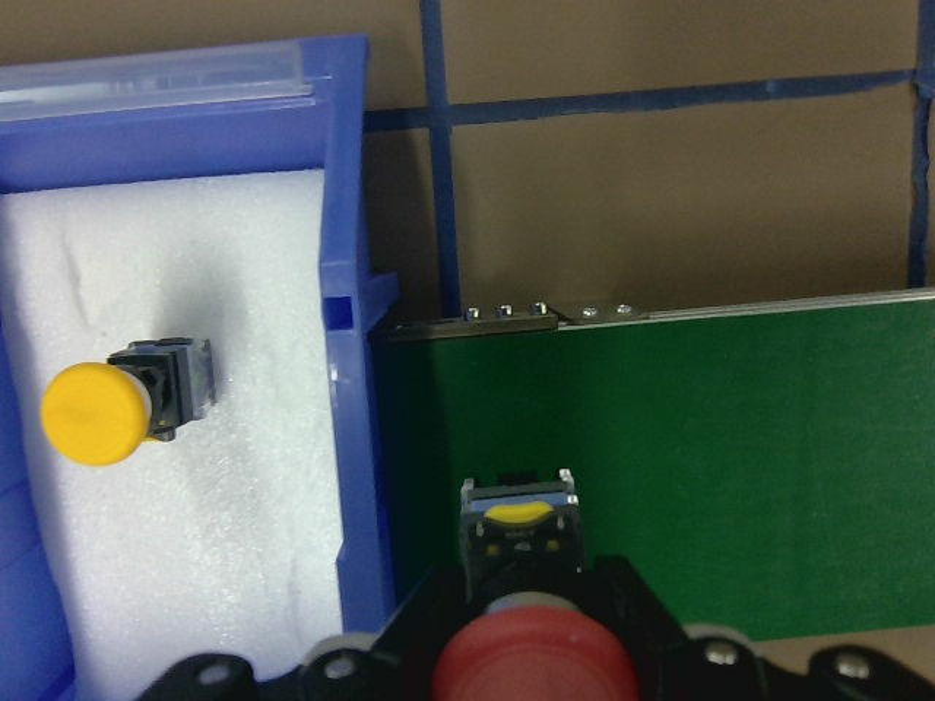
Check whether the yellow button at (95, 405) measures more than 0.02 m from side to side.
Yes
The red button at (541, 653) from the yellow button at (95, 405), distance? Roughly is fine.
About 0.20 m
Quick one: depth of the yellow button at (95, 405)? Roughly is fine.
About 0.24 m
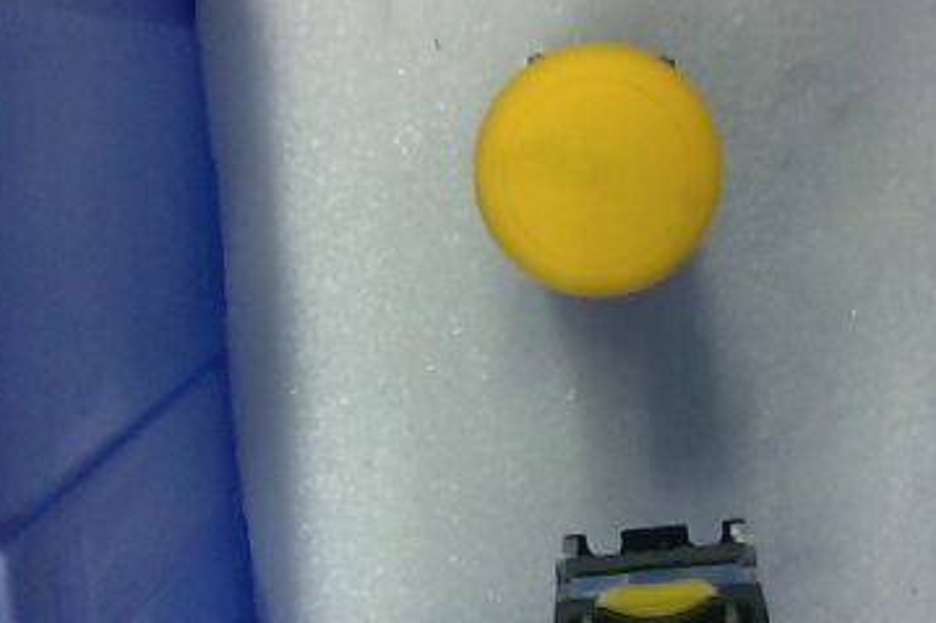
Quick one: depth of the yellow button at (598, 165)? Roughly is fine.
About 0.18 m
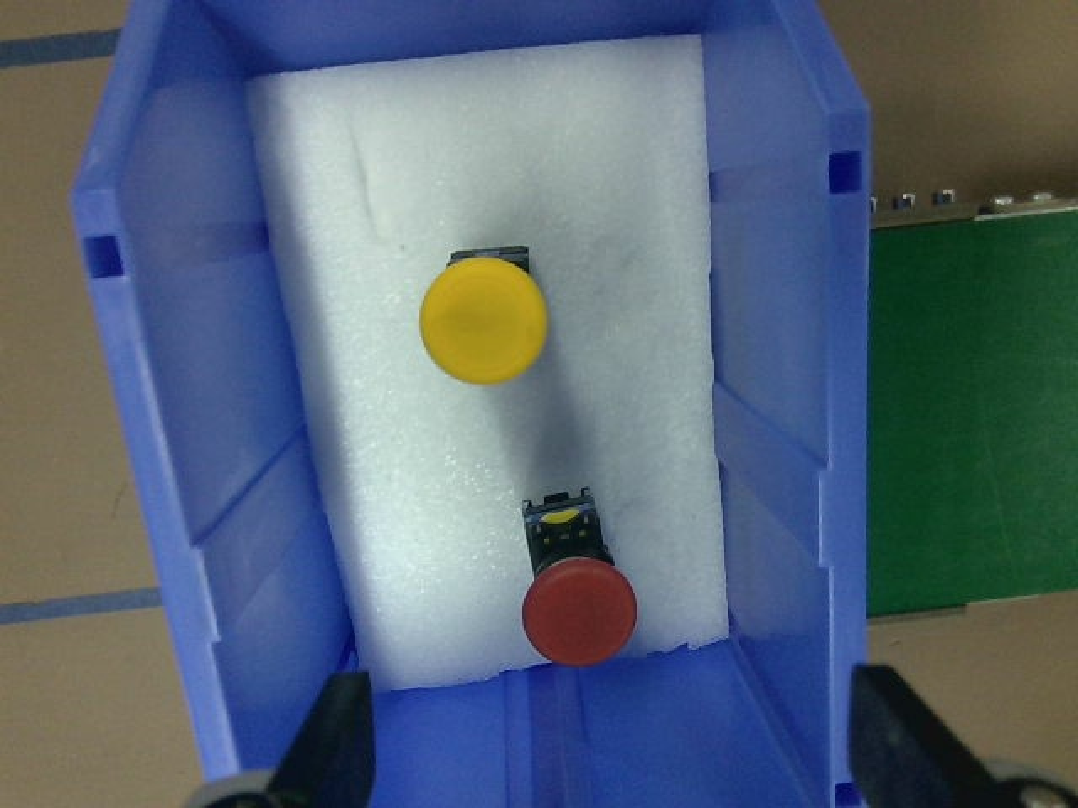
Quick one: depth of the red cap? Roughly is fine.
About 0.26 m
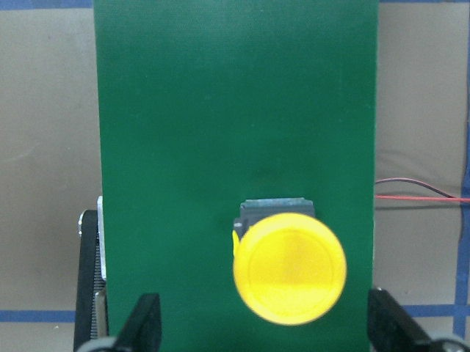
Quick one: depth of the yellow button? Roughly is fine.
About 0.14 m
